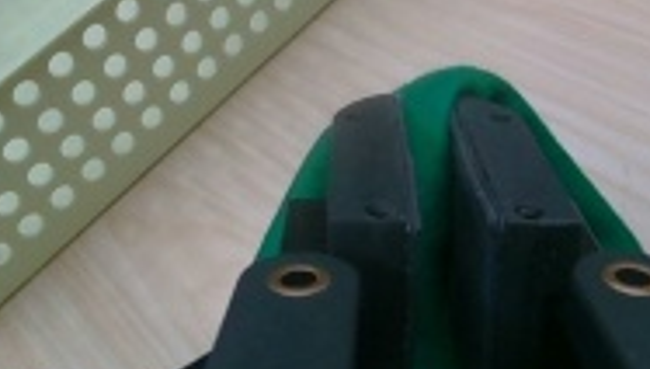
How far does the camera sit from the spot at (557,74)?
Its depth is about 28.2 centimeters.

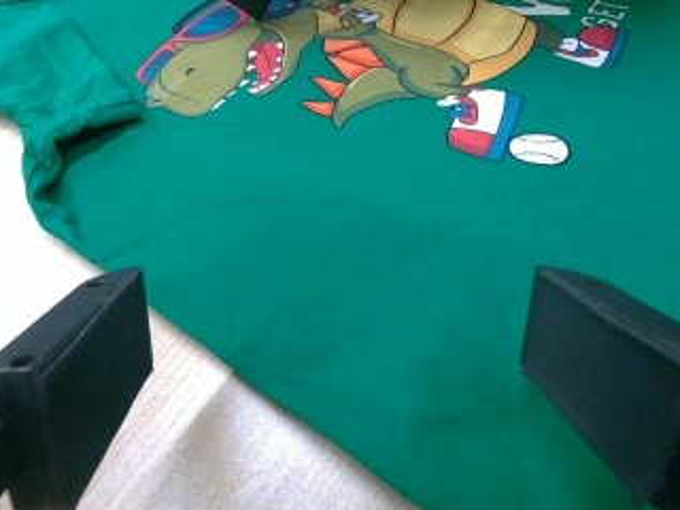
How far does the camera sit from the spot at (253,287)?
Its depth is about 13.3 centimeters.

